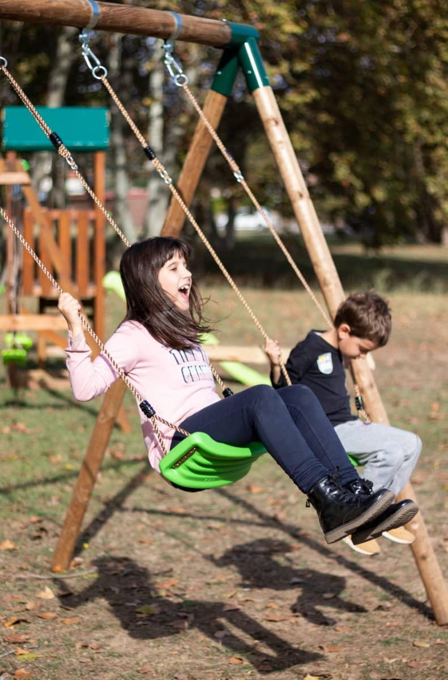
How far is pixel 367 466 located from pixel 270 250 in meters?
60.8

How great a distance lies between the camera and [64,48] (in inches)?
1371

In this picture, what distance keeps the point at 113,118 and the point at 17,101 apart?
19.8ft

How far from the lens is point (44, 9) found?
25.7 ft

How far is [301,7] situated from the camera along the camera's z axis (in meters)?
34.5

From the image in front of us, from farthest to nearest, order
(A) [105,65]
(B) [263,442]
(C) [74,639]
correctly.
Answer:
(A) [105,65] > (C) [74,639] > (B) [263,442]

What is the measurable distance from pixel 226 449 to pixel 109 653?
6.42 feet

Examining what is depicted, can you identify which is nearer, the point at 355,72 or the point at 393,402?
the point at 393,402

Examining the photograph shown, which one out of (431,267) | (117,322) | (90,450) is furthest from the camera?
(431,267)

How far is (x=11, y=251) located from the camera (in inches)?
703

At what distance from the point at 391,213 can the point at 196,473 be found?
3583 centimetres

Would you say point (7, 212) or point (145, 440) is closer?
point (145, 440)

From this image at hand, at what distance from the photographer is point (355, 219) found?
45473 millimetres

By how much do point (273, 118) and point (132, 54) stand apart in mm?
32155

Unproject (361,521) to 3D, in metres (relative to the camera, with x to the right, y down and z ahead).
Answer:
(0.46, 0.61, 6.16)

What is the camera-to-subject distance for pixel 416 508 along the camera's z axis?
260 inches

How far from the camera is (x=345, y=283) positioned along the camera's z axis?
4151cm

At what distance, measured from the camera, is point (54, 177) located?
1105 inches

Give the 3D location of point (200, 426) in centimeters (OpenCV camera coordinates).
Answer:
(-9, 32, 686)

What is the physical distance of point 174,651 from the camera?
27.0ft

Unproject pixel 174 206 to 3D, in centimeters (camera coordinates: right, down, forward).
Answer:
(-26, -69, 953)

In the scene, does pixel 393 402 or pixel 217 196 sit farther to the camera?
pixel 217 196

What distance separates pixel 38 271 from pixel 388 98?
20188 millimetres
